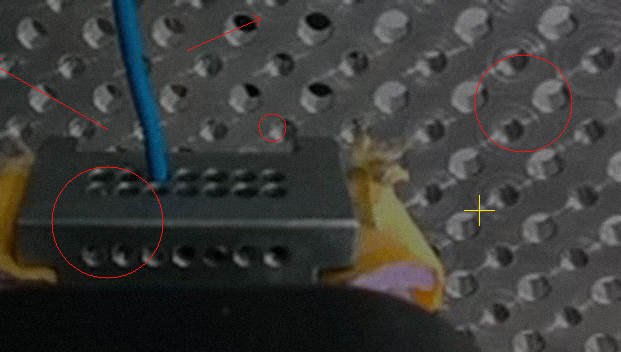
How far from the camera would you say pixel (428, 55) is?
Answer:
9.7 inches
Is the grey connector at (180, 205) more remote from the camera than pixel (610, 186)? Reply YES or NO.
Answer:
NO
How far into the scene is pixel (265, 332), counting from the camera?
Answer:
3.2 inches
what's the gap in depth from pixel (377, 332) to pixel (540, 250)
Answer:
7.4 inches
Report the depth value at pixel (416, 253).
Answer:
4.9 inches
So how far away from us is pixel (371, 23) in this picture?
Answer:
9.5 inches
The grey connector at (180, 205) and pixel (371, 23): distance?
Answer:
5.3 inches
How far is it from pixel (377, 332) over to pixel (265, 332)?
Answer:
0.4 inches
